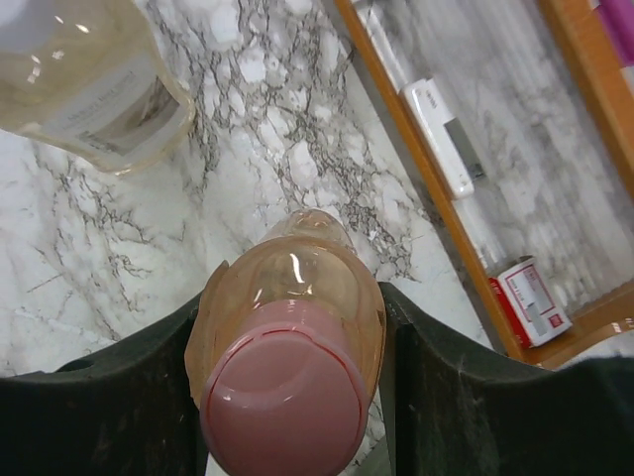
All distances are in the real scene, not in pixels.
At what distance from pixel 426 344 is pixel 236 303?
48 millimetres

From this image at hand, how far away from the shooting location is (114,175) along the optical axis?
12.39 inches

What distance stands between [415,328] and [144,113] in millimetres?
220

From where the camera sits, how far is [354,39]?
1.028ft

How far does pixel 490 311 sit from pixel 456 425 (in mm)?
286

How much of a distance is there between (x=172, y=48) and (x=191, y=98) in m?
0.056

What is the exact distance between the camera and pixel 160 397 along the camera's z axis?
0.258 ft

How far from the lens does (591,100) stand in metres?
0.189

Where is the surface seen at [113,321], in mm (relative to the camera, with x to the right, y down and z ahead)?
(-167, 66, 314)

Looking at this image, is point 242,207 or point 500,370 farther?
point 242,207

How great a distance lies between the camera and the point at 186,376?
0.095m

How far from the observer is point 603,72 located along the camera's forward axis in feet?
0.606

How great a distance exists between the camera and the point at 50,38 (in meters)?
0.159

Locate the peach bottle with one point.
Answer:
(288, 298)

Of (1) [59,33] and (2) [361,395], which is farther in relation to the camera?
(1) [59,33]

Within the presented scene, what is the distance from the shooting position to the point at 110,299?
0.314 m

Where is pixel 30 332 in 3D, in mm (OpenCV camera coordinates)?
(-230, 74, 308)

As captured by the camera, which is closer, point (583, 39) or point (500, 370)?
point (500, 370)
